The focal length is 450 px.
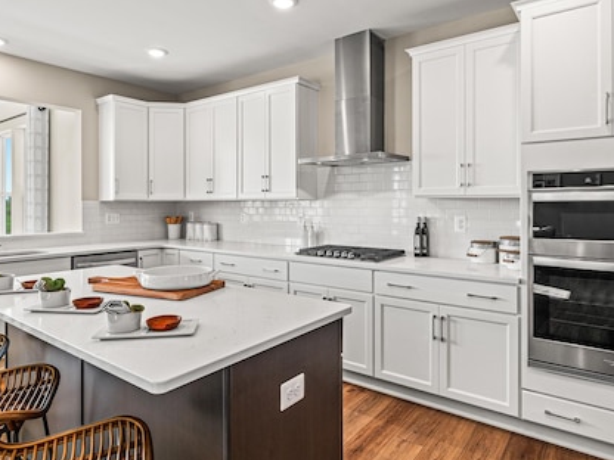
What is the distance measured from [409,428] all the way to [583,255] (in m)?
1.37

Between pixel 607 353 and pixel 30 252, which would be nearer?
pixel 607 353

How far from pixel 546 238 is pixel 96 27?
3370mm

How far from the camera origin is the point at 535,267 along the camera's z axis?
2.56 metres

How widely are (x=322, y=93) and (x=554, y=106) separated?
212 cm

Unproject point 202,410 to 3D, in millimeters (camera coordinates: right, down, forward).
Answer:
(-324, 556, 1378)

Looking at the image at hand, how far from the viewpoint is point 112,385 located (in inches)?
63.8

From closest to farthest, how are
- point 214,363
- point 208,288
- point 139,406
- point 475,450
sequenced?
point 214,363 < point 139,406 < point 208,288 < point 475,450

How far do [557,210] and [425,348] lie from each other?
115 centimetres

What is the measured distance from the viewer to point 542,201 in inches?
99.0

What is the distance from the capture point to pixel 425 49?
10.5ft

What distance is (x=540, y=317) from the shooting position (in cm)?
256

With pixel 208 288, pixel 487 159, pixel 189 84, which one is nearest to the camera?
pixel 208 288

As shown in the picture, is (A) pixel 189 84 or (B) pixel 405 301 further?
(A) pixel 189 84

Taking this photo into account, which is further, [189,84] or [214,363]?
[189,84]

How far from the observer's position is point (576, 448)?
2.55 metres

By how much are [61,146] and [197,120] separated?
1527 millimetres

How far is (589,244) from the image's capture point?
94.2 inches

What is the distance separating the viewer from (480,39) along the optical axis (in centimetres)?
299

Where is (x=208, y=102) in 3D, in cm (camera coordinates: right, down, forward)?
(-102, -132, 454)

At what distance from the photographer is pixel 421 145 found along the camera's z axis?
328 cm

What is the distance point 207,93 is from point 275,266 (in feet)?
8.24

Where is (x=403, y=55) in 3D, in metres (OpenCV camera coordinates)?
(0.76, -1.39, 3.60)
